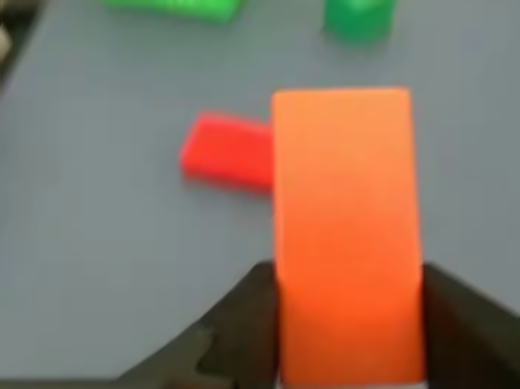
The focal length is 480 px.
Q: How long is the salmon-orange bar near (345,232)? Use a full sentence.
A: From one end to the other, the salmon-orange bar near (345,232) is roughly 56 mm.
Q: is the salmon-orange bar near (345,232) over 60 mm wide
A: no
